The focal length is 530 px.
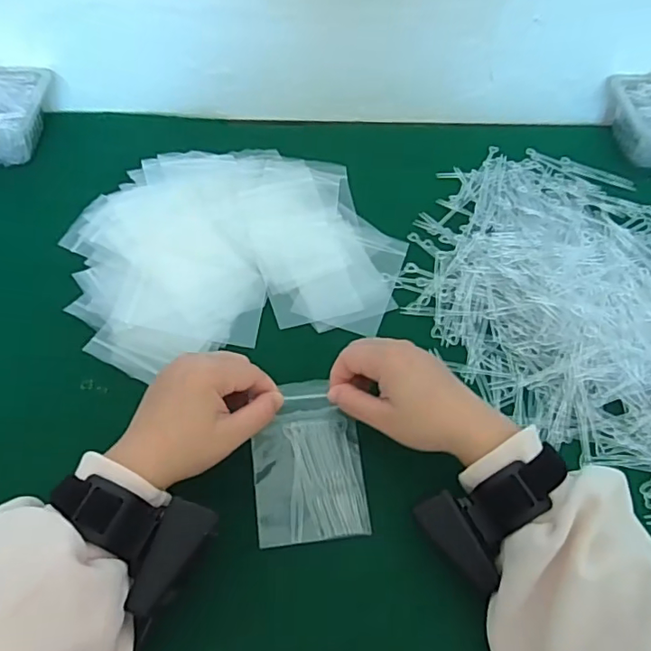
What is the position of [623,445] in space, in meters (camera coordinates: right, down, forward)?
(0.240, 0.098, 0.419)

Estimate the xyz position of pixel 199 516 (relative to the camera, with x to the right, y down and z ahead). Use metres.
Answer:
(-0.077, 0.117, 0.315)

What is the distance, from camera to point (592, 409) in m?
0.432

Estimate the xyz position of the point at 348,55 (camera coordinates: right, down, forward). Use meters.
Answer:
(0.028, -0.316, 0.664)

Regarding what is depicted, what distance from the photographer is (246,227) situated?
52.2cm

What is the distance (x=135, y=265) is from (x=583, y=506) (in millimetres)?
394

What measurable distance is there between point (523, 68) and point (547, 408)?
0.443 meters

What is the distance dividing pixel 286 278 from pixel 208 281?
0.073 meters

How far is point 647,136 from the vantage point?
610mm

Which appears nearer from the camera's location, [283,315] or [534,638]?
[534,638]

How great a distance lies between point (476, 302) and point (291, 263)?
179 mm

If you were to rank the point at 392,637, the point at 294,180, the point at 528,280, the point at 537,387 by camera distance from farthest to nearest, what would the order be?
the point at 294,180 → the point at 528,280 → the point at 537,387 → the point at 392,637

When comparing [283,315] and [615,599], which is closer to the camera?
[615,599]

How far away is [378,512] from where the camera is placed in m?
0.374

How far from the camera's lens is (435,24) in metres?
0.642

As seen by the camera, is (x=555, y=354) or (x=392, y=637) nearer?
(x=392, y=637)

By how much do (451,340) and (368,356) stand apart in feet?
0.418

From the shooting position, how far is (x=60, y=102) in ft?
2.121

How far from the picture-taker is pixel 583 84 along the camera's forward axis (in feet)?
2.232

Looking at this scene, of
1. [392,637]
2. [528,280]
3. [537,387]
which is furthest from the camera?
[528,280]

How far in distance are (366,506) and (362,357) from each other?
11.0cm

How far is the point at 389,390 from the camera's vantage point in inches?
14.49

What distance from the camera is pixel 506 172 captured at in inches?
24.55
